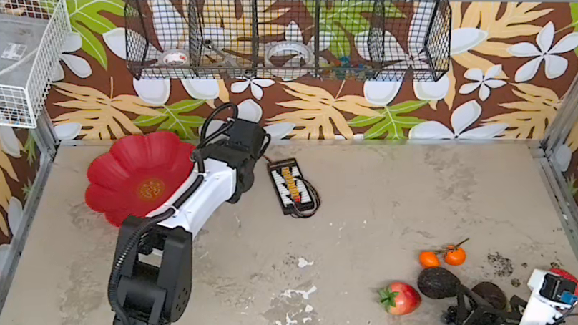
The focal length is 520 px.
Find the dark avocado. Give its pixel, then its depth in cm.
(437, 283), 94.3 cm
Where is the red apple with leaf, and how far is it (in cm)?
(398, 298), 93.0 cm
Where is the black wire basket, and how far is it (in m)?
(335, 23), 0.993 m
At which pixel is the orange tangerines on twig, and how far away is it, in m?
(454, 255), 1.012 m
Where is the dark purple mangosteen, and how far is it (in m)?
(489, 291), 0.932 m
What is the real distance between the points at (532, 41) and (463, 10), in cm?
17.5
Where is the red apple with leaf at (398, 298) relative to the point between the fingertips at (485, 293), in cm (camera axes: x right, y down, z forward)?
-10.0, 3.4, 13.2
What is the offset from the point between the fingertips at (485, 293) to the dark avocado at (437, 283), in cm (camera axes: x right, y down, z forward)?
-2.7, 0.8, 14.6
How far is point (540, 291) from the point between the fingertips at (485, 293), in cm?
11.6
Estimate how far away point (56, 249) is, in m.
1.051
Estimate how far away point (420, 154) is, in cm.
121.9
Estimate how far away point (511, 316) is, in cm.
70.4
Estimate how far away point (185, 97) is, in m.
1.163
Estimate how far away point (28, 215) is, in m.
1.138
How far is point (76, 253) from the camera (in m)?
1.053
